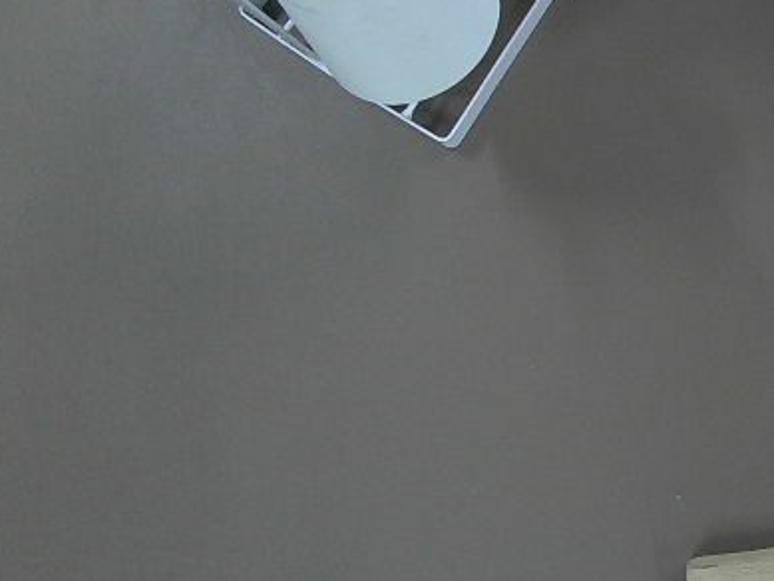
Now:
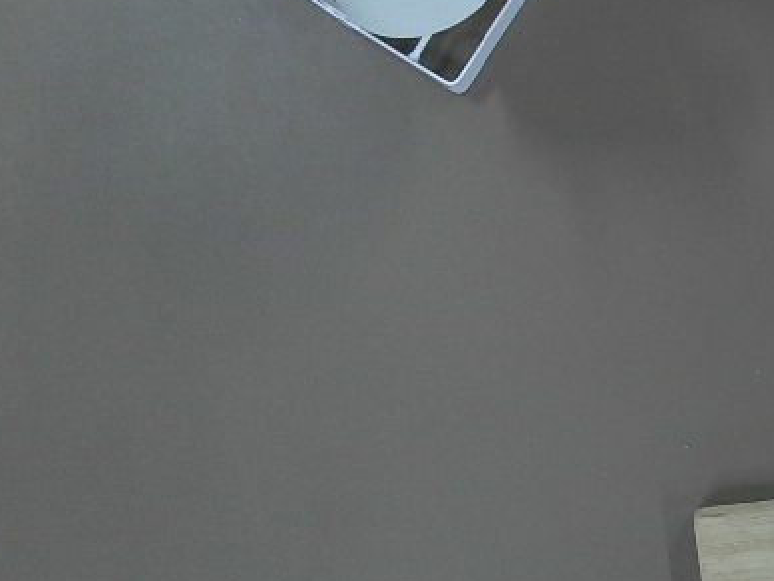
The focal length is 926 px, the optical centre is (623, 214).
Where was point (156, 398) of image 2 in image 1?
[158, 453]
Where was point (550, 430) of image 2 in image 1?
[544, 481]
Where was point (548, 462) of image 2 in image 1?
[542, 513]
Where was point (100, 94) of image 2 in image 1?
[102, 153]
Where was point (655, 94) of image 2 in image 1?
[643, 147]
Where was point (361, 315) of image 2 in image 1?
[357, 369]
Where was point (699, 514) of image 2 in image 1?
[690, 564]
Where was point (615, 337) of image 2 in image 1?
[607, 388]
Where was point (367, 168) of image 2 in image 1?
[362, 223]
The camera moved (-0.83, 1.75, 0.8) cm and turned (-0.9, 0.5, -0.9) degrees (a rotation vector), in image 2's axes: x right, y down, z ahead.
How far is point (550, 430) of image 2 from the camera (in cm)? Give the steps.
Same point in image 1: (544, 481)
Lens distortion: small
Corrected for the turn = (544, 481) rotated by (0.9, -0.5, 0.9) degrees = (532, 464)
Disparity in y = 464 − 430 = 34 px
Pixels from centre = 464 − 214 = 250 px
Depth = (focal length × move down − pixels from centre × move ahead) / disparity = (926 × 1.75 − 250 × 0.8) / 34 = (1620.5 − 200) / 34 = 1420.5 / 34 = 41.8 cm
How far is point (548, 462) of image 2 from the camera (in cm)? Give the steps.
Same point in image 1: (542, 513)
Lens distortion: small
Corrected for the turn = (542, 513) rotated by (0.9, -0.5, 0.9) degrees = (530, 496)
Disparity in y = 496 − 462 = 34 px
Pixels from centre = 496 − 214 = 282 px
Depth = (focal length × move down − pixels from centre × move ahead) / disparity = (926 × 1.75 − 282 × 0.8) / 34 = (1620.5 − 225.6) / 34 = 1394.9 / 34 = 41.0 cm
